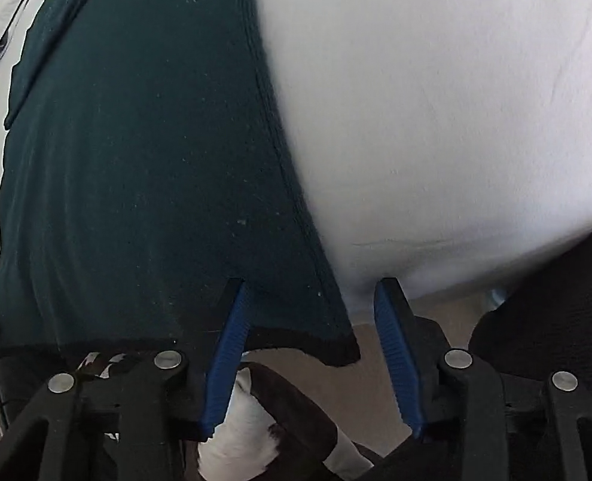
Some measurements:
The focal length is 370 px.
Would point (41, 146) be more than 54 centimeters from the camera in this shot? No.
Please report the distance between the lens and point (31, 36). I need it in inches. It's about 14.7 inches away.
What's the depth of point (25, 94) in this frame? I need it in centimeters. 37.2 centimeters or so.
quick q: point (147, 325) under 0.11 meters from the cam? No.
